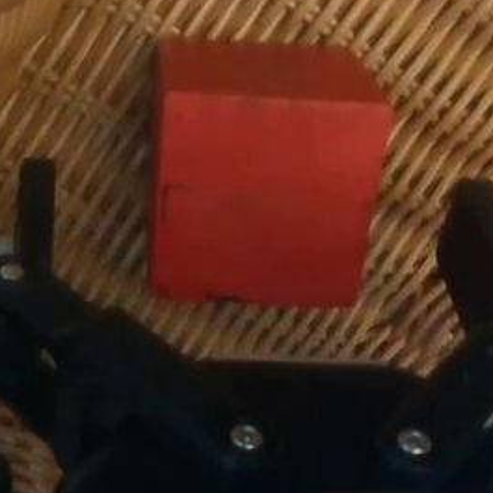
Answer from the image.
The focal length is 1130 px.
grip width for the red cube: 4.8 centimeters
